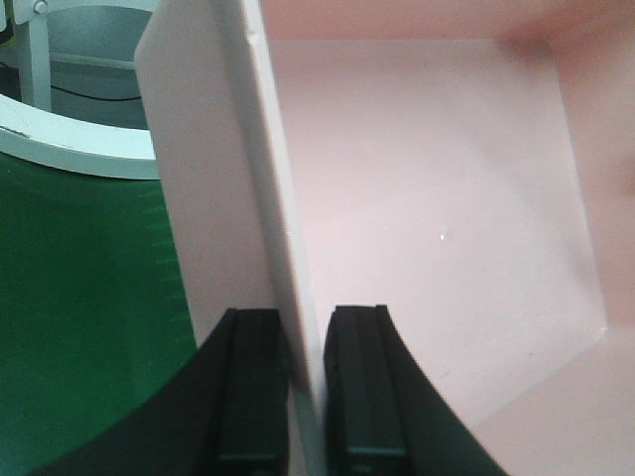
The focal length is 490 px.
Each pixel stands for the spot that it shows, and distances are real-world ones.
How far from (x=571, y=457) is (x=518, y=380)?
0.180 ft

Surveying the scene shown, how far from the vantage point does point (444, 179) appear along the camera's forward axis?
0.899ft

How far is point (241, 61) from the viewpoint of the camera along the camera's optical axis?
0.346 feet

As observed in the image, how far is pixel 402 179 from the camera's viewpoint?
0.257 m

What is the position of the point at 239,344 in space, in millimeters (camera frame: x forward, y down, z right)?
(95, 25, -13)

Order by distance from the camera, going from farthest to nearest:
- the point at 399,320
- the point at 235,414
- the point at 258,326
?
the point at 399,320, the point at 258,326, the point at 235,414

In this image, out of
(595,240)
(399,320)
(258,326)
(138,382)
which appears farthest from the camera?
(138,382)

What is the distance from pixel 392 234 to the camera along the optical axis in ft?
0.816

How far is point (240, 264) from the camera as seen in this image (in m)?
0.127

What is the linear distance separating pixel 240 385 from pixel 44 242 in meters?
0.421

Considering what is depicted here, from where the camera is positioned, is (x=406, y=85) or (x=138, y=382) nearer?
(x=406, y=85)

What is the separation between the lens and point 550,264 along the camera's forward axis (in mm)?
317

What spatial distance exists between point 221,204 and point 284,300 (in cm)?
3.9

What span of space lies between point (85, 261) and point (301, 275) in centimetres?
40.2

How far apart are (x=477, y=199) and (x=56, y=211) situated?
1.224 ft

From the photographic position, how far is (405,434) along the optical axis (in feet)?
0.236

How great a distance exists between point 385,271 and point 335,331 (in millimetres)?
151

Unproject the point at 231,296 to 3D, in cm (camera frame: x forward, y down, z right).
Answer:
(13.7, 2.2, -2.1)

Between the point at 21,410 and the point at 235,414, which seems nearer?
the point at 235,414

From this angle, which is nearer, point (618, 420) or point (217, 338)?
point (217, 338)

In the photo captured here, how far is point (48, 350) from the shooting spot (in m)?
0.402

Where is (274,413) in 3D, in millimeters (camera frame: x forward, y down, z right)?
(78, 31, -5)

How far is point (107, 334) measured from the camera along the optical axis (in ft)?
1.405
